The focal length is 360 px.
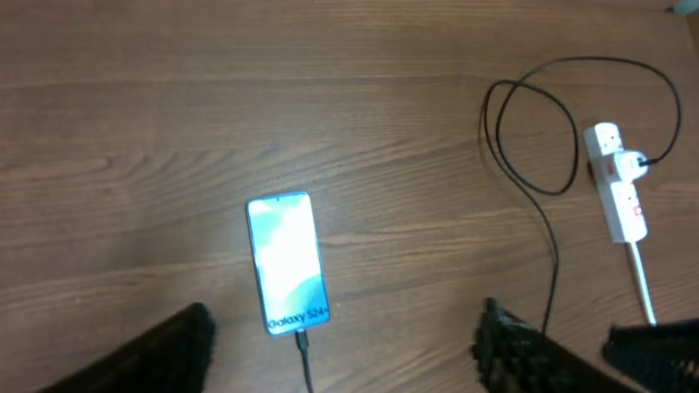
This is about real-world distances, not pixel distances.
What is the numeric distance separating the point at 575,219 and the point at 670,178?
27.9 centimetres

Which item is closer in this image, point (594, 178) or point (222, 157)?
point (222, 157)

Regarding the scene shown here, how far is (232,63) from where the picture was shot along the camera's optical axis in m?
0.45

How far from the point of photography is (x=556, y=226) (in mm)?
573

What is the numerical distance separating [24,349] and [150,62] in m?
0.32

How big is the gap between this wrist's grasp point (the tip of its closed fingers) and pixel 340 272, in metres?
0.35

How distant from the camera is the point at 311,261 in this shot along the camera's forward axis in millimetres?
427

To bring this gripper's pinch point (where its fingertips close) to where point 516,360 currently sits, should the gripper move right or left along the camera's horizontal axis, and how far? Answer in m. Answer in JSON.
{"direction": "right", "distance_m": 0.038}

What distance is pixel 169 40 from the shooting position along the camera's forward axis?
16.76 inches

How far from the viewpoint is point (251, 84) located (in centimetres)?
44.9

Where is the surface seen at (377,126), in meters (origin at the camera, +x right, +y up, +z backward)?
(0.037, 0.099, -0.497)

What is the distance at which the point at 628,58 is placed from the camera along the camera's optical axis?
2.319ft

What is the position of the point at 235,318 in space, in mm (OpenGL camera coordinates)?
(-130, -136, -398)

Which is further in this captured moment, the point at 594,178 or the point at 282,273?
the point at 594,178

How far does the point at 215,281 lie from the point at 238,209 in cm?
8.5

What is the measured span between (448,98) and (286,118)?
25.3cm

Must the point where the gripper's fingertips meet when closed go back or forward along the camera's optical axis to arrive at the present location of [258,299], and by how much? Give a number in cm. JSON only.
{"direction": "forward", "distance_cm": 31.4}

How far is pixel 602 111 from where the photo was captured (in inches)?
25.81

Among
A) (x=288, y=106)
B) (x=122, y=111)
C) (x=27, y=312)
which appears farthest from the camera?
(x=288, y=106)

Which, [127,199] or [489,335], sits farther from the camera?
[127,199]

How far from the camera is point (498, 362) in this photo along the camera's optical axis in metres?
0.09

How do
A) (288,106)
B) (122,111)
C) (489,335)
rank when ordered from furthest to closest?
(288,106) → (122,111) → (489,335)

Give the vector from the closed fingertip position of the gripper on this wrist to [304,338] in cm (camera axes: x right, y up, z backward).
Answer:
(-5.3, -13.1, -31.7)

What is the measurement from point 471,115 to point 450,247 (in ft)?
0.69

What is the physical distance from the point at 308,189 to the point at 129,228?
0.20m

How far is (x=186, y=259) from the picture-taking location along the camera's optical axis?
0.39 meters

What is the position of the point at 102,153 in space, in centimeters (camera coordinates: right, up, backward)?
(-27.0, 4.8, -38.3)
